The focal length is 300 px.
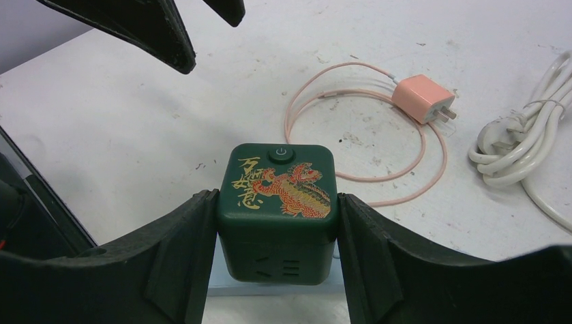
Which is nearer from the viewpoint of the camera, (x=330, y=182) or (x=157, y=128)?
(x=330, y=182)

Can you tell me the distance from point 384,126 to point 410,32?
18.7cm

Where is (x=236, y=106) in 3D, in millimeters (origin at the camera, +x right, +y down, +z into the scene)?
(-56, -64, 339)

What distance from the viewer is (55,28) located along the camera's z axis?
0.465m

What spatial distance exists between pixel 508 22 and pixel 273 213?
1.524 feet

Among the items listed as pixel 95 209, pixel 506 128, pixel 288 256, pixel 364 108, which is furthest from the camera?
pixel 364 108

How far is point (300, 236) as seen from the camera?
0.128 meters

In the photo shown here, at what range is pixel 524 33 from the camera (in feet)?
1.254

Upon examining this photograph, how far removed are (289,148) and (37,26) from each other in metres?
0.525

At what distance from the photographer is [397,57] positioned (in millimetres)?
371

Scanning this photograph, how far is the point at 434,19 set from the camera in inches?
16.52

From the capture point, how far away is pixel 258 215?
12.7cm

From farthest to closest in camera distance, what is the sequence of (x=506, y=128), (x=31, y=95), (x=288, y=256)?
(x=31, y=95) → (x=506, y=128) → (x=288, y=256)

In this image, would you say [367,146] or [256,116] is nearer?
[367,146]

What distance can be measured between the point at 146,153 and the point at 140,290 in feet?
0.871

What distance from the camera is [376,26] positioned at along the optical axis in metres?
0.418

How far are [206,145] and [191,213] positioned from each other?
20.7cm

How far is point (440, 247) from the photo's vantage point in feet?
0.264

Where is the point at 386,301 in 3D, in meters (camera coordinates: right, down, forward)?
(0.026, 0.037, 0.077)

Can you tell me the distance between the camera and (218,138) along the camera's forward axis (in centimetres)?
31.1

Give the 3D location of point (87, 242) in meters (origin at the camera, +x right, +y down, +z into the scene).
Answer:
(-0.170, 0.069, 0.250)

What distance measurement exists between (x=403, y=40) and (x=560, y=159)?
0.224 metres

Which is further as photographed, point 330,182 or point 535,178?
point 535,178
